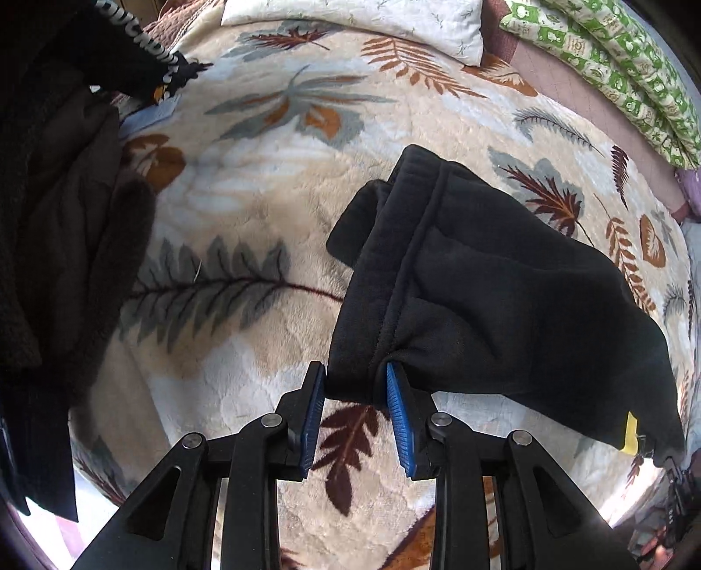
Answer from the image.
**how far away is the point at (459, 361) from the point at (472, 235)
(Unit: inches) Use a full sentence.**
From the point at (472, 235) to the point at (459, 361) it is 2.6in.

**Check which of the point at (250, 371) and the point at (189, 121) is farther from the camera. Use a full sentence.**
Of the two, the point at (250, 371) and the point at (189, 121), the farther is the point at (189, 121).

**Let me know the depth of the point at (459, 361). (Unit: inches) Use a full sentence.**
From the viewpoint of this photo, the point at (459, 361) is 4.8in away.

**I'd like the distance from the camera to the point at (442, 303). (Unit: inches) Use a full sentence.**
The camera sees the point at (442, 303) at a depth of 5.0in.

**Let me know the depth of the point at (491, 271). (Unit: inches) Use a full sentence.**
Relative to the camera, the point at (491, 271) sits at a depth of 5.0in.

